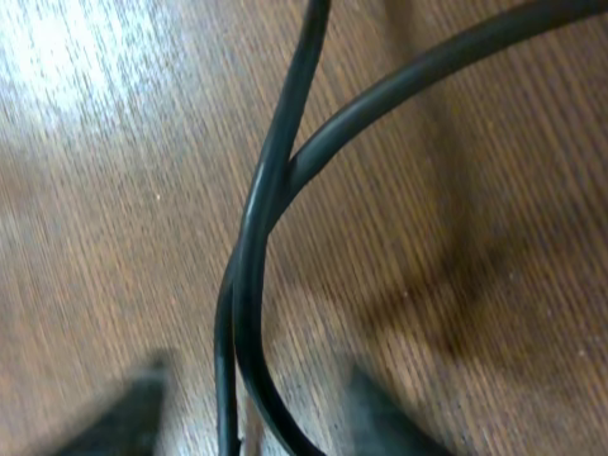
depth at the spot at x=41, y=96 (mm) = 149
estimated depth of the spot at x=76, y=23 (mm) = 144
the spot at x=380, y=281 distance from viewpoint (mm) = 117
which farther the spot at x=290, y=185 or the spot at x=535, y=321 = spot at x=535, y=321
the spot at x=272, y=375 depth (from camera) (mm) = 124
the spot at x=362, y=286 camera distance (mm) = 118
